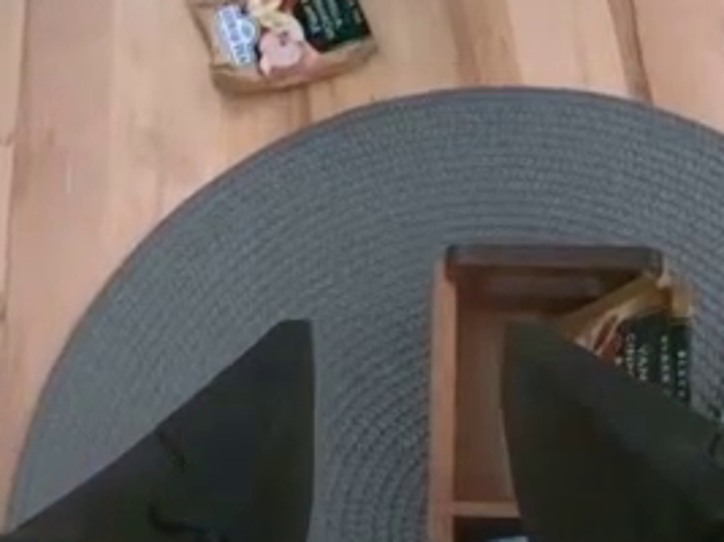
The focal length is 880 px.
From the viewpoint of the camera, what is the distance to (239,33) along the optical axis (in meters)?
0.400

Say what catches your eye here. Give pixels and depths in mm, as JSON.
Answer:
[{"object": "wooden tray", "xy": [448, 391], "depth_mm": 294}]

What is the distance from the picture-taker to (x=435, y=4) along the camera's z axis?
0.398 meters

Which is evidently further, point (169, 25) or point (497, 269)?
point (169, 25)

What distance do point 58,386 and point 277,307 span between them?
9.4cm

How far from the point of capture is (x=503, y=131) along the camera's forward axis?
1.224 feet

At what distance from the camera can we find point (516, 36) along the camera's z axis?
389 millimetres

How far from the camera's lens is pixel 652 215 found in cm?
35.6

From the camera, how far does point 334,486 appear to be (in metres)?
0.334

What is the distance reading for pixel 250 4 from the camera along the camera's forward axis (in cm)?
40.3

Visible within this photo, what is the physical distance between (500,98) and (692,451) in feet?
1.047

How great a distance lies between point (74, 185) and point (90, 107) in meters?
0.039

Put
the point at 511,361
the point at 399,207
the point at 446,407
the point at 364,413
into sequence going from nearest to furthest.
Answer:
the point at 511,361
the point at 446,407
the point at 364,413
the point at 399,207

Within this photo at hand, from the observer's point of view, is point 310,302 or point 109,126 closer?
point 310,302

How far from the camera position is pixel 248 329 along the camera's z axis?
1.167 feet

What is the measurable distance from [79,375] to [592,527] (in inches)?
12.04

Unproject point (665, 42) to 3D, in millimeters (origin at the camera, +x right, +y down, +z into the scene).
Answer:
(133, -100, 382)

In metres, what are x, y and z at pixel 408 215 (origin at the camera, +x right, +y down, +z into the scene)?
(0.019, -0.023, 0.365)
